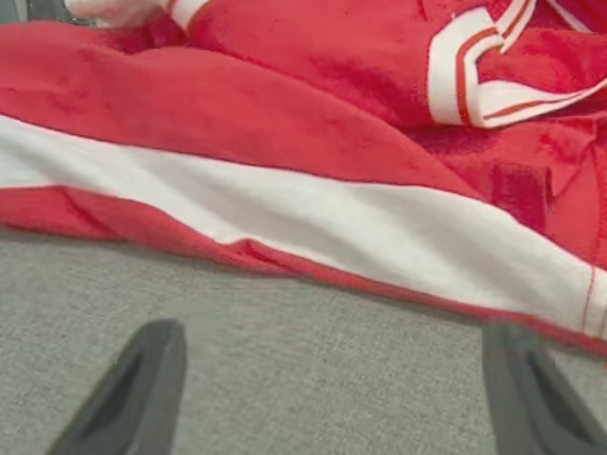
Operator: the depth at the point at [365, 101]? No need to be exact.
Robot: 28 centimetres
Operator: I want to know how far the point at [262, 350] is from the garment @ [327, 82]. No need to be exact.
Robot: 11 centimetres
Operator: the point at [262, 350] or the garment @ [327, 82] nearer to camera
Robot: the point at [262, 350]
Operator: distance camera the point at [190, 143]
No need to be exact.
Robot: 26 centimetres
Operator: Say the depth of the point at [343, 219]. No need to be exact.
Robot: 24 centimetres
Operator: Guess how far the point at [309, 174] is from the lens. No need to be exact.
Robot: 25 centimetres
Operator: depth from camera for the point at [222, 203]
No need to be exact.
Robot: 26 centimetres
